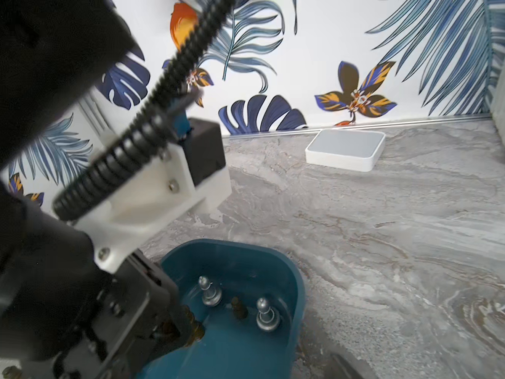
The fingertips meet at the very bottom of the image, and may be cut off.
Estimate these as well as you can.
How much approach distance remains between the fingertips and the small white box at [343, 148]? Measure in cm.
35.0 cm or so.
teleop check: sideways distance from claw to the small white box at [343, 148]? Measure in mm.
177 mm to the right or so.
